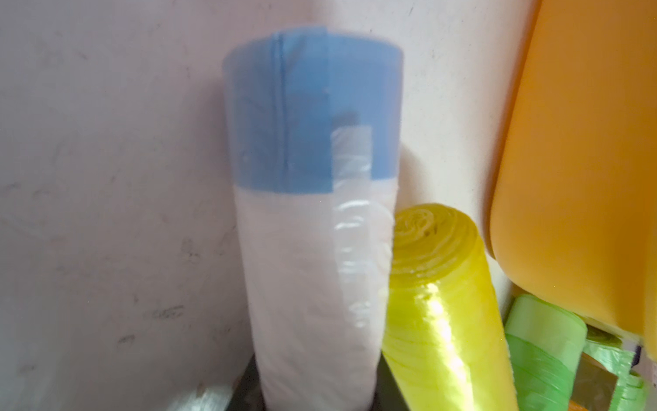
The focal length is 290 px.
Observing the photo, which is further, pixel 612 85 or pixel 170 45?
pixel 612 85

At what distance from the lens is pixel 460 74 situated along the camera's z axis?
0.479 ft

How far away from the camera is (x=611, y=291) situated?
0.129 meters

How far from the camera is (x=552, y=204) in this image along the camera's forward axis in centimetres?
14.2

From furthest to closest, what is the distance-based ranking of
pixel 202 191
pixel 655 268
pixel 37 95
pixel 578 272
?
pixel 578 272
pixel 655 268
pixel 202 191
pixel 37 95

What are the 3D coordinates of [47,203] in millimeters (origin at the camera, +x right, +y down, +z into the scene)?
(-63, 0, 62)

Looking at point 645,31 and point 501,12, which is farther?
point 501,12

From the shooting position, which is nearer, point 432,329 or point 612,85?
point 432,329

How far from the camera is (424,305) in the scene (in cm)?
9.1

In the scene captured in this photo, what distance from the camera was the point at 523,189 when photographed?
0.503 feet

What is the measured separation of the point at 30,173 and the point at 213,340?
62 millimetres

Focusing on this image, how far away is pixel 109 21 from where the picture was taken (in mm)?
63

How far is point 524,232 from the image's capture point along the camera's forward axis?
15.4 cm

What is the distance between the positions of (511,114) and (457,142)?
0.059 meters

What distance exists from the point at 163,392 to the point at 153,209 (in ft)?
0.164

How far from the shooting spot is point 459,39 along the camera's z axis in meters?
0.143

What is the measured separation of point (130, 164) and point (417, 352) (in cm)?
9.4

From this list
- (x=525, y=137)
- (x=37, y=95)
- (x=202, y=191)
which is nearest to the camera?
(x=37, y=95)

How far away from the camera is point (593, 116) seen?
0.441ft

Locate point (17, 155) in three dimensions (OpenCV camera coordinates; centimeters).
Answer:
(-6.6, -1.0, 5.7)

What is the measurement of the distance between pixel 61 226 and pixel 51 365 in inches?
1.24

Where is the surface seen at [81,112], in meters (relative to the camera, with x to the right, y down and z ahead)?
(-0.057, -0.020, 0.062)

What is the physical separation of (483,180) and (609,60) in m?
0.070
